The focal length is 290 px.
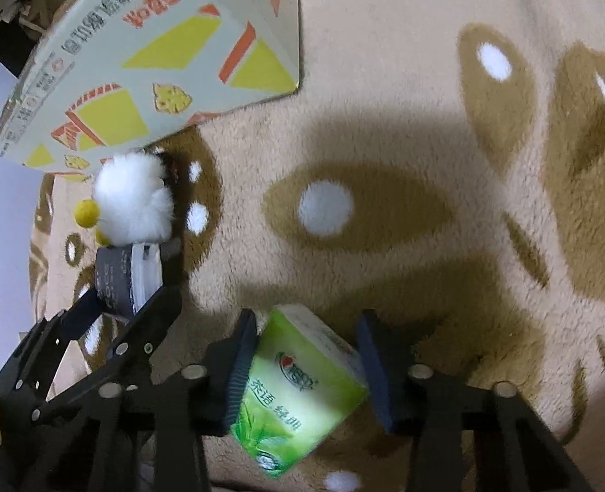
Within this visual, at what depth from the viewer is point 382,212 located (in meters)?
0.125

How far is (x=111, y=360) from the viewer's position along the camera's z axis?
100 mm

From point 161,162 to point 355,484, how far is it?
0.214 meters

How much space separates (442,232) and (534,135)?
69 mm

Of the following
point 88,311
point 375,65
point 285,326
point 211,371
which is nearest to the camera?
point 211,371

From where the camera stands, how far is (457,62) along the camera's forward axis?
113 millimetres

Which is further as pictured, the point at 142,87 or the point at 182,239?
the point at 182,239

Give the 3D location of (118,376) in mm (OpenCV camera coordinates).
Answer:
(-76, 54, 94)

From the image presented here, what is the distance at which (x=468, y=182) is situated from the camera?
110 mm

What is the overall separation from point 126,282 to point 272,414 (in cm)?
9.6

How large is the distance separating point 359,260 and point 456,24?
0.148m

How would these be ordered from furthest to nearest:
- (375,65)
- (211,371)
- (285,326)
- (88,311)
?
(88,311) > (375,65) > (285,326) > (211,371)

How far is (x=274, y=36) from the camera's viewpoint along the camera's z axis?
0.349 ft

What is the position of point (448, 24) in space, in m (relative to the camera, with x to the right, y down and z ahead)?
(0.083, -0.127, 0.114)

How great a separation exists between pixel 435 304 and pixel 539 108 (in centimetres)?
11.1

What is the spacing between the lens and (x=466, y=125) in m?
0.111

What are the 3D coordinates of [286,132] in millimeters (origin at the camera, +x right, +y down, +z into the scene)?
(-8, -60, 145)

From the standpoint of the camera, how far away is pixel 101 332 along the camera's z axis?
203 mm

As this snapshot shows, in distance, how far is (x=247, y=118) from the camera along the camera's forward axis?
0.152 meters

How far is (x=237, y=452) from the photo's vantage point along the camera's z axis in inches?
5.95

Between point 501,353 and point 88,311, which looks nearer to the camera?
point 501,353

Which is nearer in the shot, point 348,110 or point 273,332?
point 273,332

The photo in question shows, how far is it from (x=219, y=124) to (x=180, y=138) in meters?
0.034
